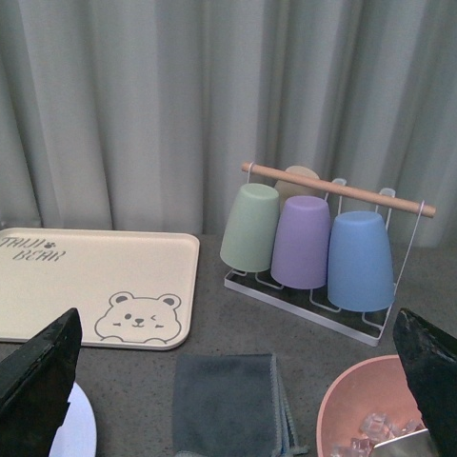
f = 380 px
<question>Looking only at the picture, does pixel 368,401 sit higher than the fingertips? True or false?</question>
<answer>False.</answer>
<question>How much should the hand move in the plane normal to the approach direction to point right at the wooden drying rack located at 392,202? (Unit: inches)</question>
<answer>9 inches right, 5 inches down.</answer>
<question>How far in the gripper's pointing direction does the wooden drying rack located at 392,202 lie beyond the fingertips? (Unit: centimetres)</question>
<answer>34 centimetres.</answer>
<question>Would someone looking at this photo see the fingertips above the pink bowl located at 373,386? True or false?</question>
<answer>True.</answer>
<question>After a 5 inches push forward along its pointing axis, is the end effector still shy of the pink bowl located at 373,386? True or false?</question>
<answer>True.</answer>
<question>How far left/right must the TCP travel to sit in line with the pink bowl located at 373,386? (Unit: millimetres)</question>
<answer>154 millimetres right.</answer>
